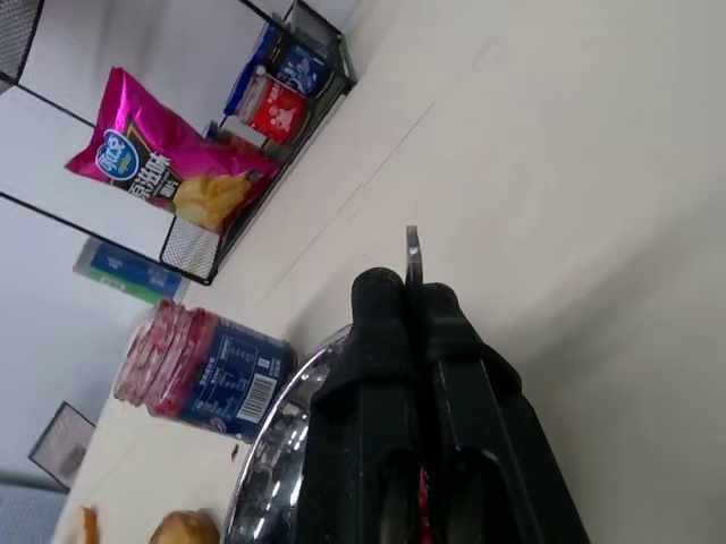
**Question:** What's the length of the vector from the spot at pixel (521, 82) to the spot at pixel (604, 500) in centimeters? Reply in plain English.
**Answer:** The distance of the spot at pixel (521, 82) from the spot at pixel (604, 500) is about 17.5 cm.

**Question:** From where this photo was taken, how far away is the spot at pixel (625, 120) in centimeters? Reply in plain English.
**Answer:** The spot at pixel (625, 120) sits 14.7 cm from the camera.

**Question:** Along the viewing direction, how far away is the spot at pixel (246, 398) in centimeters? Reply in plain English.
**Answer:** From the lens, the spot at pixel (246, 398) is about 22.8 cm away.

